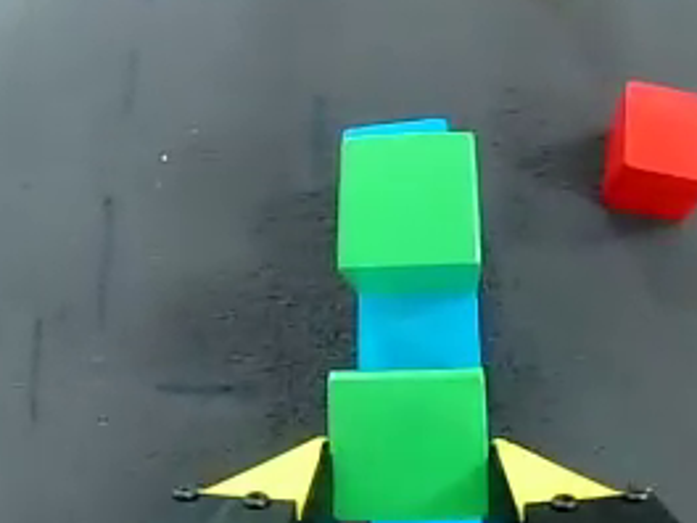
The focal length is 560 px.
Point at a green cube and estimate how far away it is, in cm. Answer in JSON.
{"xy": [410, 429], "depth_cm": 9.9}
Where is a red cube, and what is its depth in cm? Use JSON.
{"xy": [661, 146], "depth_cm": 14.7}
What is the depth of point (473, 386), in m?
0.101
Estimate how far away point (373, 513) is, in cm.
9.5
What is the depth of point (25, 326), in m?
0.179
